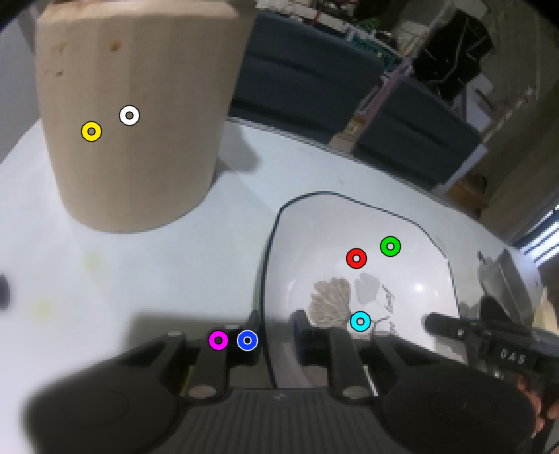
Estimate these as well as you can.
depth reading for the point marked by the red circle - 21.6 cm.
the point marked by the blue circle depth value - 10.2 cm.
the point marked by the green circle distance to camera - 22.2 cm.
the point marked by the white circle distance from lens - 10.1 cm.
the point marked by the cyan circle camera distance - 19.5 cm.
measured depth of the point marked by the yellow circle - 10.0 cm.
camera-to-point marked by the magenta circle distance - 9.1 cm.
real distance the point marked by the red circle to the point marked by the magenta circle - 15.5 cm.
